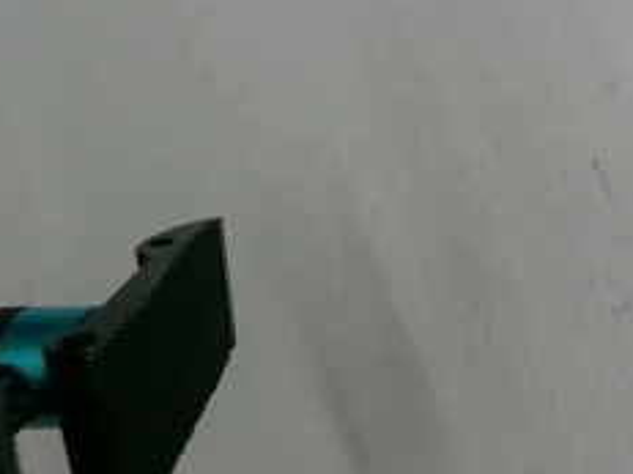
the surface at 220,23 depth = 20.0 cm
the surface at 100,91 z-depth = 19.9 cm
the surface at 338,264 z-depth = 18.5 cm
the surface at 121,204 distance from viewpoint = 19.4 cm
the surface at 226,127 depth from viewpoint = 19.5 cm
